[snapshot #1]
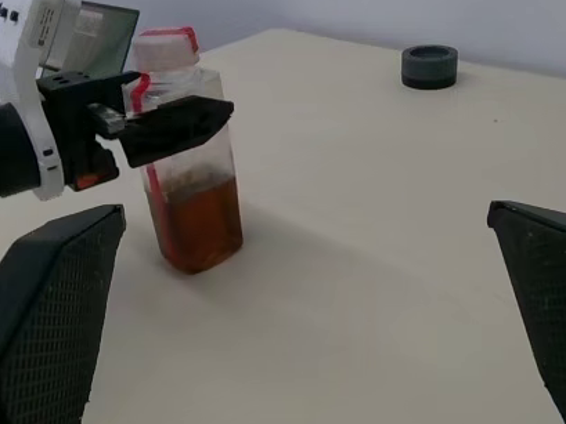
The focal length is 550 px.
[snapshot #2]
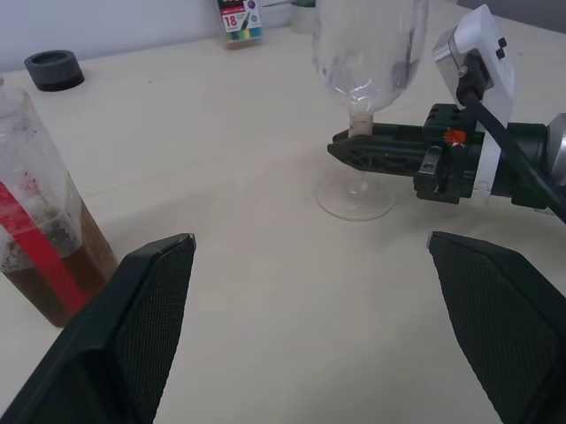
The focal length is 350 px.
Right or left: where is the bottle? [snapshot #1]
Left.

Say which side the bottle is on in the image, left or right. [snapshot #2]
Left.

